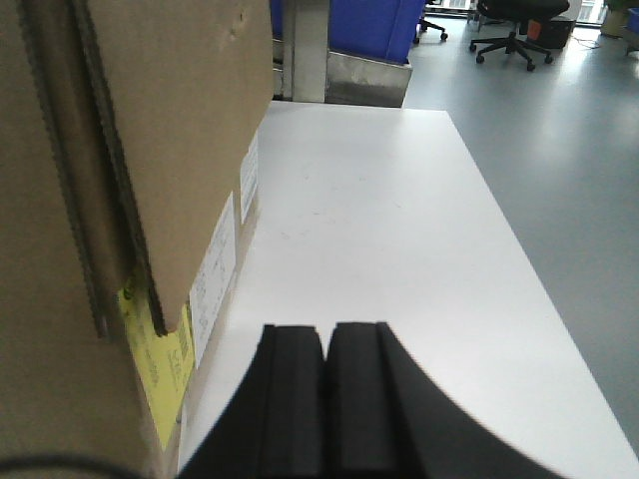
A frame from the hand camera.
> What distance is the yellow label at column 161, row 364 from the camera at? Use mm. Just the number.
196
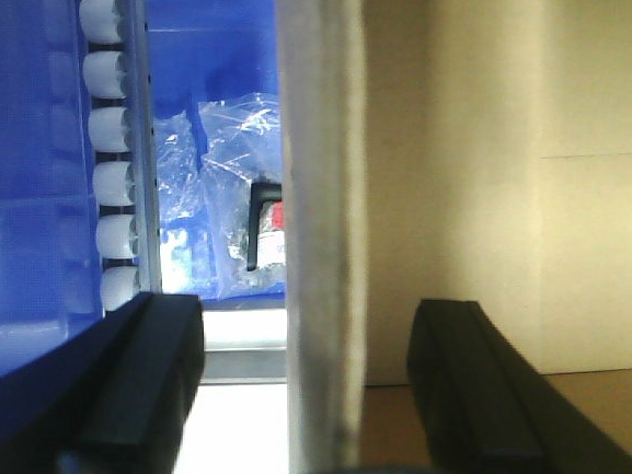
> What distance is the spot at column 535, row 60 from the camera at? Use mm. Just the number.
298
